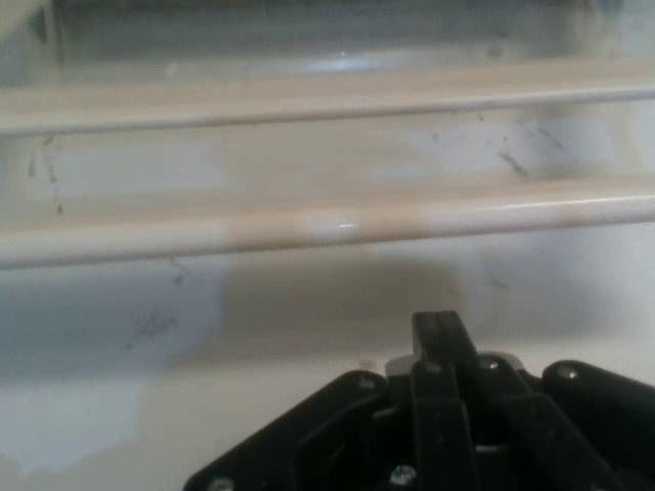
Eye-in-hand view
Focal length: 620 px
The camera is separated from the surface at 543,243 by 356 millimetres.
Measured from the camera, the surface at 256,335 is 330 millimetres away.
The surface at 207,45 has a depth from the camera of 430 millimetres.
